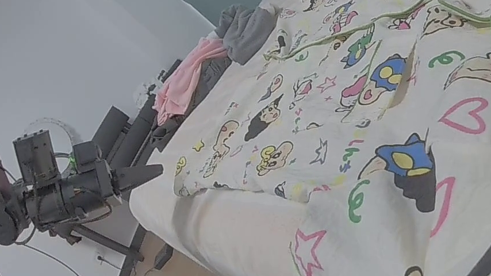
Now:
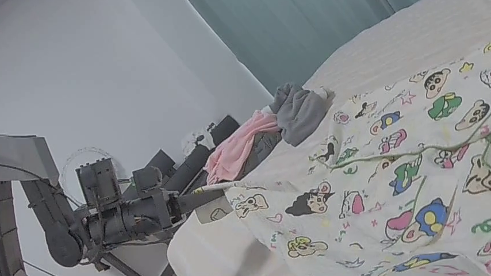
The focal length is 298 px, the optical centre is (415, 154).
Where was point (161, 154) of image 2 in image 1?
[114, 111]
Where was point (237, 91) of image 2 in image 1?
[186, 32]
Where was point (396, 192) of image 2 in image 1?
[349, 65]
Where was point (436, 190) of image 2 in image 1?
[392, 49]
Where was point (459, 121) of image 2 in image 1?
out of view
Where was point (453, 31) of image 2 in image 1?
out of view
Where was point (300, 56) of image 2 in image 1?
out of view
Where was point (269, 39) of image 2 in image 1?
out of view
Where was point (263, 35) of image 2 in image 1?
out of view
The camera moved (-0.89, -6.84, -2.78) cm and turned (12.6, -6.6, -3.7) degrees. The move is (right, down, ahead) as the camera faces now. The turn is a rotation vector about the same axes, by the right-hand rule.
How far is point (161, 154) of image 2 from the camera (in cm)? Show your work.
Match in image 1: (114, 111)
Lens distortion: too large to triangulate
Depth by eye: about 191.9 cm
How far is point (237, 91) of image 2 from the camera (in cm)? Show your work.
Match in image 1: (186, 32)
Lens distortion: too large to triangulate
Depth by eye: about 249.7 cm
